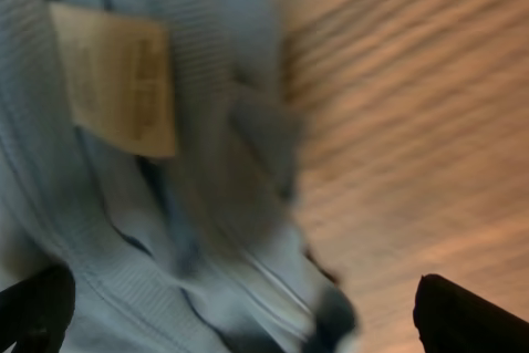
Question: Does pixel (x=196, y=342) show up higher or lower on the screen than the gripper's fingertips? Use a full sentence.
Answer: In the picture, pixel (x=196, y=342) appears lower than the gripper's fingertips.

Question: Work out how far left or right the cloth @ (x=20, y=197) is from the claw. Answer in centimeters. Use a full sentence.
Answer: Lining my fingers up with the cloth @ (x=20, y=197) takes a sideways move of 6.5 cm left.

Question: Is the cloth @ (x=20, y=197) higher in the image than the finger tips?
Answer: Yes.

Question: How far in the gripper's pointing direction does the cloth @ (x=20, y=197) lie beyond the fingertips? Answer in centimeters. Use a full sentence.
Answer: Looking down the gripper's axis, the fingertips are behind the cloth @ (x=20, y=197) by 1.8 cm.

